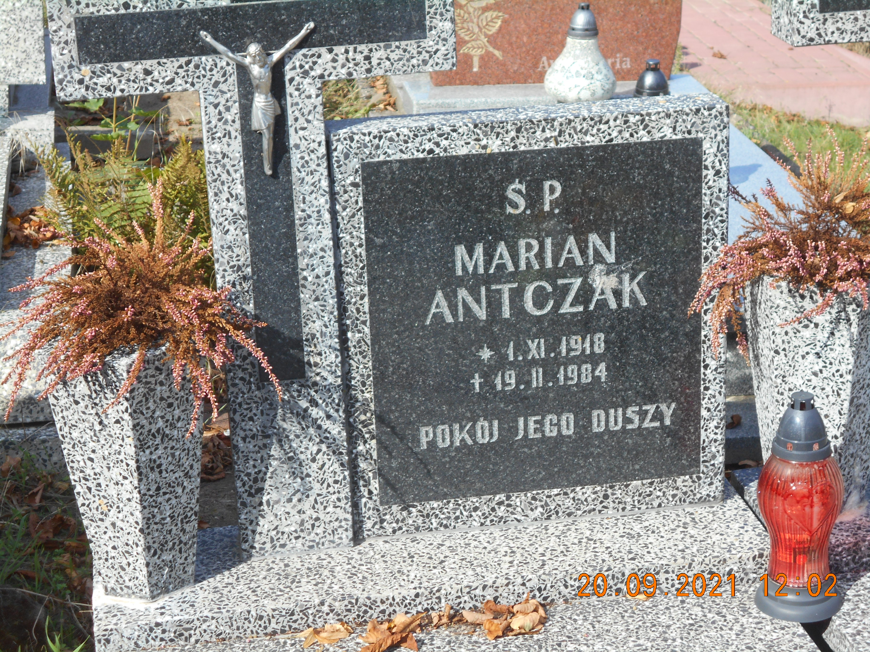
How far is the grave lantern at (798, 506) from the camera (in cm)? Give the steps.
Opposite edges: (801, 391), (798, 622)
True size ≈ 26.0 cm
Apparent size = √((801 − 798)² + (622 − 391)²) = 231 px
Focal length ≈ 1910 px
Depth = focal length × true size ÷ apparent size = 1910 × 26.0 ÷ 231 = 215.0 cm
